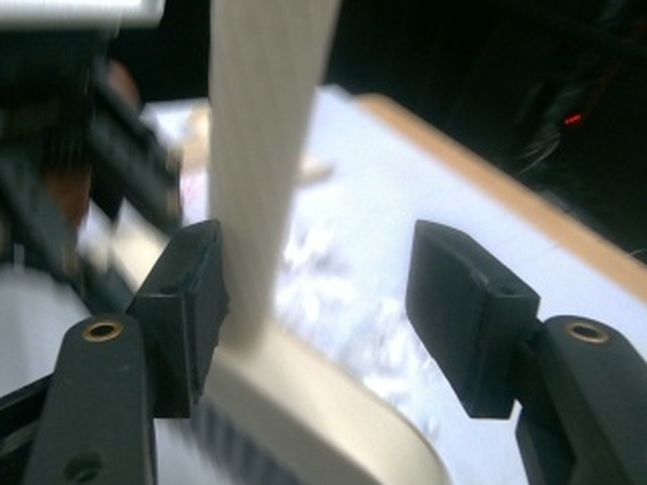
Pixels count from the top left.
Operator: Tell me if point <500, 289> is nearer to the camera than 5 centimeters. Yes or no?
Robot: no
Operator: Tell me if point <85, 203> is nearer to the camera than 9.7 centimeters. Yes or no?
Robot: no
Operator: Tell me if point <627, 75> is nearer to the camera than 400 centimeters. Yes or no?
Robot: yes
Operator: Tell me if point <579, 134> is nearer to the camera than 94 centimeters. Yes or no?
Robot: no
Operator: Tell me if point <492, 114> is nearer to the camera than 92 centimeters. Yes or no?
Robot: no
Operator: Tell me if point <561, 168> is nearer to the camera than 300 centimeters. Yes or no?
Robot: yes
